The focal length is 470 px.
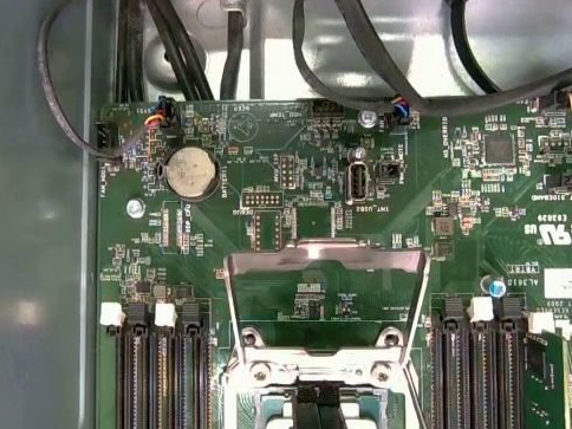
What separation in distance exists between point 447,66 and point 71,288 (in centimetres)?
17.9

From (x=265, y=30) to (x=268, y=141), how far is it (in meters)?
0.055

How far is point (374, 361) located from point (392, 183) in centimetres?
6.9

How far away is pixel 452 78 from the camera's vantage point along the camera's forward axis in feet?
0.663

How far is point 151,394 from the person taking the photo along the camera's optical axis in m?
0.184

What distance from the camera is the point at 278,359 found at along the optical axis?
0.577ft

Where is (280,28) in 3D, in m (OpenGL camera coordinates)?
(-0.002, 0.082, -0.206)

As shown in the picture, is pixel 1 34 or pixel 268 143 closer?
pixel 1 34

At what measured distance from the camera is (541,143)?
18.6cm

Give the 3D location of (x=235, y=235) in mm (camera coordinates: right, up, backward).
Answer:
(-20, -8, -188)

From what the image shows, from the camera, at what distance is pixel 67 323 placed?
173 mm

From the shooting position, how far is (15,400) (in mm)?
141

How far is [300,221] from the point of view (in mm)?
188

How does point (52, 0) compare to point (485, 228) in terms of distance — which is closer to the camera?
point (52, 0)

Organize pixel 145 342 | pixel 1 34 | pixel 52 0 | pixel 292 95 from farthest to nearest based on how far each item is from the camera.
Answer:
1. pixel 292 95
2. pixel 145 342
3. pixel 52 0
4. pixel 1 34

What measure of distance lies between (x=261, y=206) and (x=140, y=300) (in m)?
0.062

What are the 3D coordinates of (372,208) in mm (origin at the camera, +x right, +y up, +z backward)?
(34, 2, -187)

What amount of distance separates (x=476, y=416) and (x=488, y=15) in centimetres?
16.6

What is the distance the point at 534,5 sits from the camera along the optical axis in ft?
0.663

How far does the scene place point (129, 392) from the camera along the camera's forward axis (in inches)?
7.24

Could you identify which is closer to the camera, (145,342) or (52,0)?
(52,0)

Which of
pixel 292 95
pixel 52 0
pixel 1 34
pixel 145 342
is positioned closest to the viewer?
pixel 1 34

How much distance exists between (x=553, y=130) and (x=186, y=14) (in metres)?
0.165
